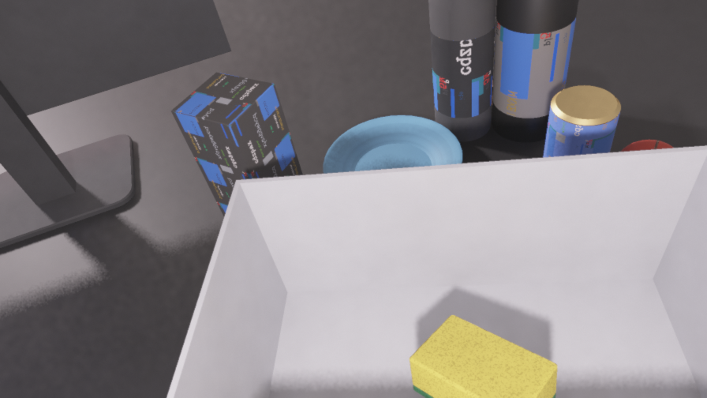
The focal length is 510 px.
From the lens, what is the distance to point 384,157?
0.69m

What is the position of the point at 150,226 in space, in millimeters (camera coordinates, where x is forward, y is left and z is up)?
(674, 267, -36)

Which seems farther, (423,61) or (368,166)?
(423,61)

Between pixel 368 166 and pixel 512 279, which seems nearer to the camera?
pixel 512 279

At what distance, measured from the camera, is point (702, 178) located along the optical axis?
398mm

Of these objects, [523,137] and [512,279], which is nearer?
[512,279]

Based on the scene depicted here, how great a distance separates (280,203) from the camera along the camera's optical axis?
0.46 m

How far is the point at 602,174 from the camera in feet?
1.35

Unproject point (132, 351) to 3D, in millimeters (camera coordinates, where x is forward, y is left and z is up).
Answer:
(543, 235, -161)

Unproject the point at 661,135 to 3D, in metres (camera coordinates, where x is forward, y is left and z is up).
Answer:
(0.642, -0.386, 0.080)

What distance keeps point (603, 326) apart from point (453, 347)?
17.1 centimetres

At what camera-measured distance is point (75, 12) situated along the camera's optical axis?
1.997ft

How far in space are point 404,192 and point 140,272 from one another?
36.3cm

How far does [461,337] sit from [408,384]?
0.09m

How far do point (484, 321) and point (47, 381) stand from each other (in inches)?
17.82

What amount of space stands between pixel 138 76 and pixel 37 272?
0.28 meters

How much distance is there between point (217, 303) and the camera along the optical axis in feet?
1.26

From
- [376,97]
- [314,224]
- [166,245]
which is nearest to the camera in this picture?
[314,224]

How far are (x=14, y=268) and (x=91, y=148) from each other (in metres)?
0.23

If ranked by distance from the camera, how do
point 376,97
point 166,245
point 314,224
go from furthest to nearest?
point 376,97
point 166,245
point 314,224

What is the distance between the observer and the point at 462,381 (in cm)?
37.4

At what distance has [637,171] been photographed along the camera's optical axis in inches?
15.97

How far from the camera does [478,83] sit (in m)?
0.63
